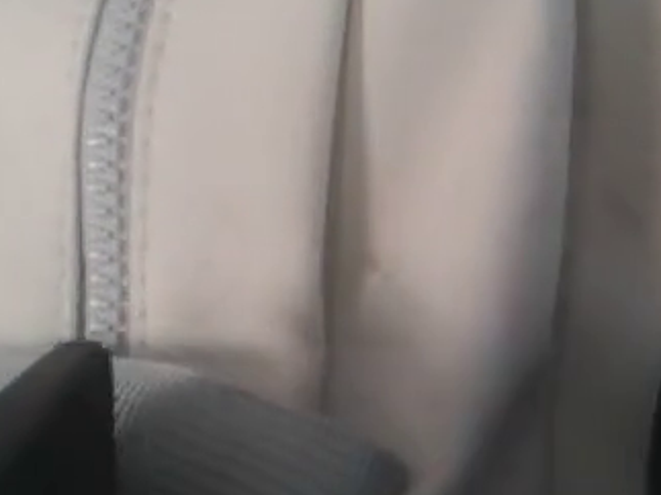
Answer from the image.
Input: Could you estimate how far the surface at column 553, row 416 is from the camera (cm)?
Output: 12.8 cm
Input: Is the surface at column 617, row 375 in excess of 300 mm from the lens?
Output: No
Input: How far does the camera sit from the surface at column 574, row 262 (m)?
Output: 0.130 m
